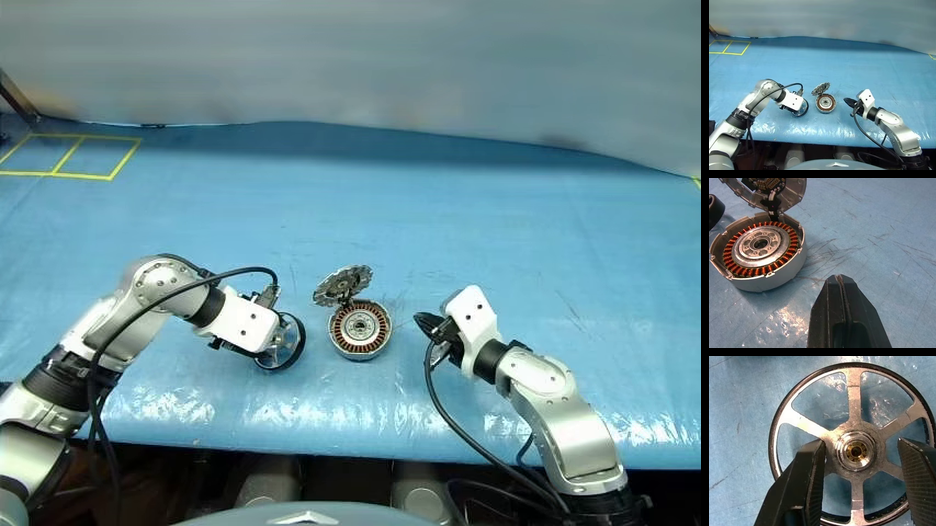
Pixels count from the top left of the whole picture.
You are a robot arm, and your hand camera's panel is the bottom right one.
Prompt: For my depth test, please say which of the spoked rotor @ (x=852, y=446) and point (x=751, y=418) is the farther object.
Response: point (x=751, y=418)

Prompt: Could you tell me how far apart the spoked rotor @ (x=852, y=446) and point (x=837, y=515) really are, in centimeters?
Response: 4.0 centimeters

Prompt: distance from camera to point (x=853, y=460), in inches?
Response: 4.3 inches

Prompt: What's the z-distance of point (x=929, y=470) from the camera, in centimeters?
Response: 6.9 centimeters

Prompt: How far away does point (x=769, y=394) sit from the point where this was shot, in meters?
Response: 0.141 meters

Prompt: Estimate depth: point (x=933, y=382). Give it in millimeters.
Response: 110 millimeters

